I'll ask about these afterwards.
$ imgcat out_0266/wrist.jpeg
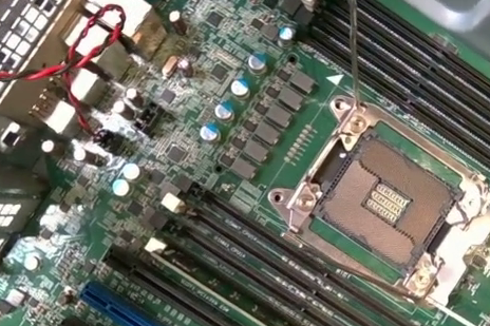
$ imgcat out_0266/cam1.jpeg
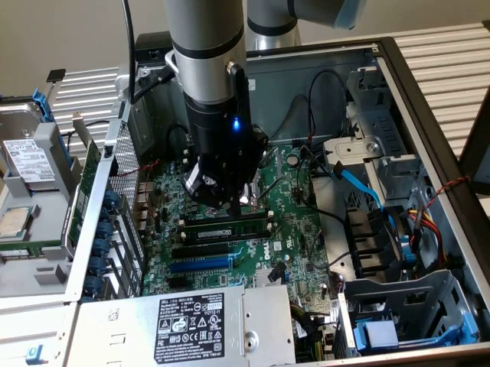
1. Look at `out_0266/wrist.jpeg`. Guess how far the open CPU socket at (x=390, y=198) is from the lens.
211 mm
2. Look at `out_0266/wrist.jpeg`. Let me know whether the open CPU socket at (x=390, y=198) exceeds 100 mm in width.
nope
